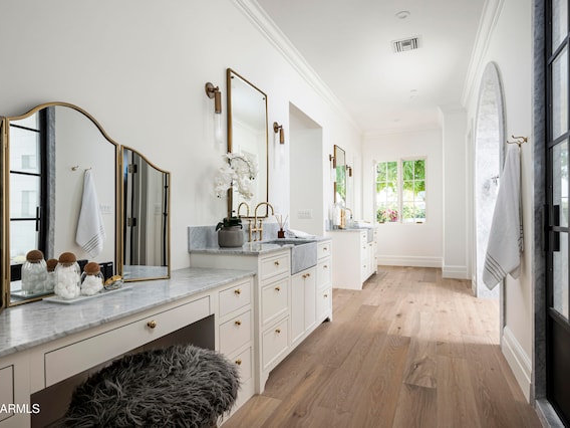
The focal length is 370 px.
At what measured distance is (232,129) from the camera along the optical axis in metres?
2.76

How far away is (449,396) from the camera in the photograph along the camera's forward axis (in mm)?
2129

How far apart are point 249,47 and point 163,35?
1063mm

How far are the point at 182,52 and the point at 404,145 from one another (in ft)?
19.8

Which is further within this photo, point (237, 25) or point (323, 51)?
point (323, 51)

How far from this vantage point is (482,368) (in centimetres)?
251

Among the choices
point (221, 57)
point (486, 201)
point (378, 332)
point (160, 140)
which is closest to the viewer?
point (160, 140)

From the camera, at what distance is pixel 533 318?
2010 millimetres

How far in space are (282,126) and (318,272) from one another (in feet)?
4.88

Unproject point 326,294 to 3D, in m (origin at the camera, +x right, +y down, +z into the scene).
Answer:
(0.41, 0.78, 3.57)

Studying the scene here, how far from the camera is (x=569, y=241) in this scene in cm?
168

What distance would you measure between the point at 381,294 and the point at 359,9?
11.0 feet

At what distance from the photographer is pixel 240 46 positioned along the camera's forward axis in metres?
2.94

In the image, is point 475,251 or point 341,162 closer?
point 475,251

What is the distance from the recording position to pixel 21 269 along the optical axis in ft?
4.49

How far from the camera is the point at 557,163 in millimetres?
1838

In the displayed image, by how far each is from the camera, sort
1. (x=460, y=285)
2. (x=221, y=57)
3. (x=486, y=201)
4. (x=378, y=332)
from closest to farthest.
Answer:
(x=221, y=57) < (x=378, y=332) < (x=486, y=201) < (x=460, y=285)

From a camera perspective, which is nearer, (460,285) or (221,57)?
(221,57)

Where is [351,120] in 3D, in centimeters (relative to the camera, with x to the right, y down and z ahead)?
(120, -168, 659)

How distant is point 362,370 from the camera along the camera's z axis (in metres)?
2.51

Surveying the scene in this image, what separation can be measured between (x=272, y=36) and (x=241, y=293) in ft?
8.11

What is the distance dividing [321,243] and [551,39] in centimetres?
219

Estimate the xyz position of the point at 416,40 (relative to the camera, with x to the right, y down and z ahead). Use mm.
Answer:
(1302, -1706, 3615)
